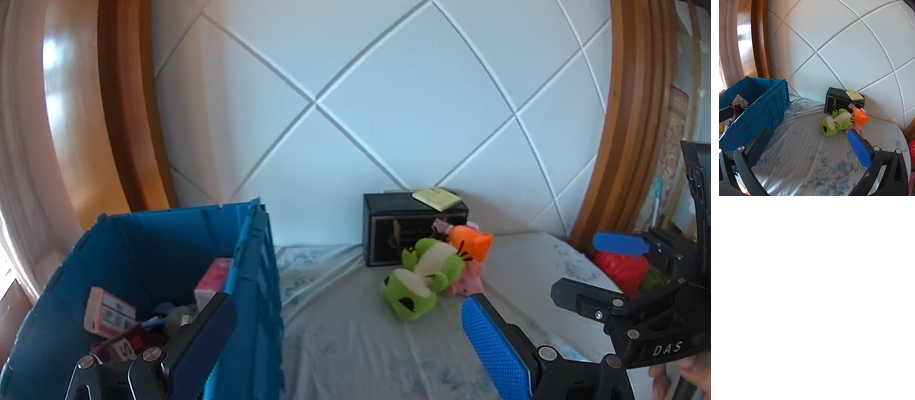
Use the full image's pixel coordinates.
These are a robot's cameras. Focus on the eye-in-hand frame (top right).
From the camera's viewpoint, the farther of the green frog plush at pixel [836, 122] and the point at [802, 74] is the point at [802, 74].
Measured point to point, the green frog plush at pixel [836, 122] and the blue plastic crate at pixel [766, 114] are 0.37 m apart.
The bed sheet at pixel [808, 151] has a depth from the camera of 0.48 m.
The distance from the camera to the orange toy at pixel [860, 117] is 0.51 m.
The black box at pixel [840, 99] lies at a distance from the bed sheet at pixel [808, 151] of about 0.39 m.
